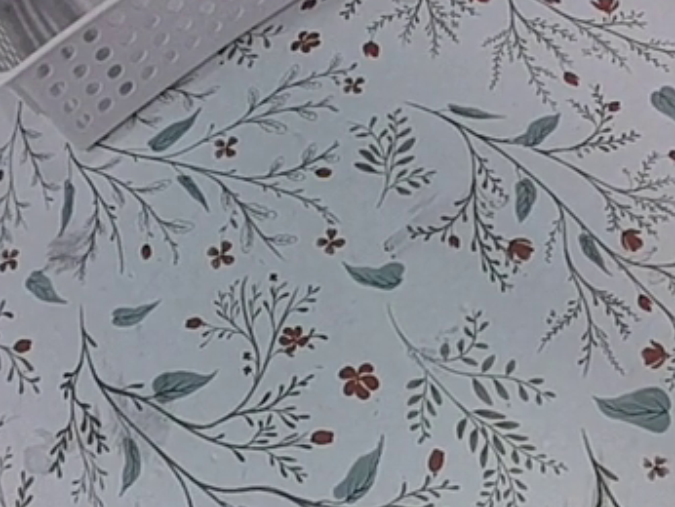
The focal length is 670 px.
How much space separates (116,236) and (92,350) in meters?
0.061

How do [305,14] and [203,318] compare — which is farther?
[305,14]

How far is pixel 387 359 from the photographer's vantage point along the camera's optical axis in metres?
0.285

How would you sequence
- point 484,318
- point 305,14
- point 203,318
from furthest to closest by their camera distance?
point 305,14 → point 203,318 → point 484,318

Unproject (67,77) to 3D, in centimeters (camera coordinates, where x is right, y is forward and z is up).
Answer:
(-13.8, 31.2, 8.9)

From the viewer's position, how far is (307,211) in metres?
0.323

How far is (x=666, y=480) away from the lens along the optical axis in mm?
240

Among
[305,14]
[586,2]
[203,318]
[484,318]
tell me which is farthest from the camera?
[305,14]

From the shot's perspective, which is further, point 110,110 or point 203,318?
point 110,110

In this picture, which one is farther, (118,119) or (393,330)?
(118,119)

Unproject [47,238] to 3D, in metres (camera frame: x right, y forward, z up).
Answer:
(-0.162, 0.348, 0.008)

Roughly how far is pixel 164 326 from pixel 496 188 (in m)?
0.172

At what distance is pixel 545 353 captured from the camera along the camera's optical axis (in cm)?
27.3

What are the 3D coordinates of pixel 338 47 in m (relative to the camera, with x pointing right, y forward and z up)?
(-0.001, 0.363, 0.116)

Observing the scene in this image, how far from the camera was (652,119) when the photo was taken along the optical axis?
310 mm

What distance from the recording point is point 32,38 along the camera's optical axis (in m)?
0.423

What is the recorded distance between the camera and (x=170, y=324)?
1.022ft

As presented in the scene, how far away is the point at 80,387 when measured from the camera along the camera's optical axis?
12.10 inches

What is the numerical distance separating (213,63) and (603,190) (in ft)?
0.753

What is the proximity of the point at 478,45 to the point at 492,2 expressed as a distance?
0.036 metres

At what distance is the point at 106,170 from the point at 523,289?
0.767 feet

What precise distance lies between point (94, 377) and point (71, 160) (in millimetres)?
133

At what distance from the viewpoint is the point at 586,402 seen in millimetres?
261
